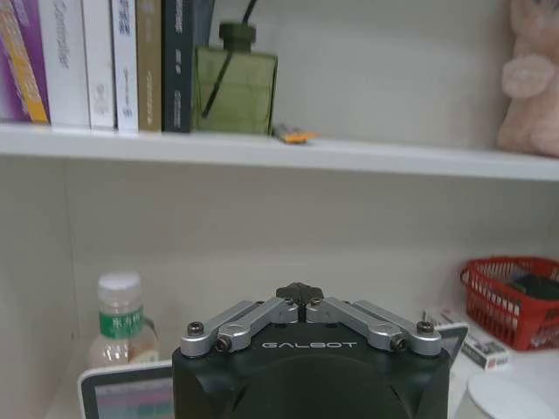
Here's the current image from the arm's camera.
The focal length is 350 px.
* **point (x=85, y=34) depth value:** 28.2 cm.
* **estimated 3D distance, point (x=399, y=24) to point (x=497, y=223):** 45.6 cm.
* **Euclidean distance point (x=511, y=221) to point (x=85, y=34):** 81.0 cm.
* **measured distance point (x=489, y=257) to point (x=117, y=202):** 73.9 cm.
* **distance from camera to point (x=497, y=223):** 72.0 cm.
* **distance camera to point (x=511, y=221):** 73.0 cm.
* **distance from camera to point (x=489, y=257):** 73.9 cm.
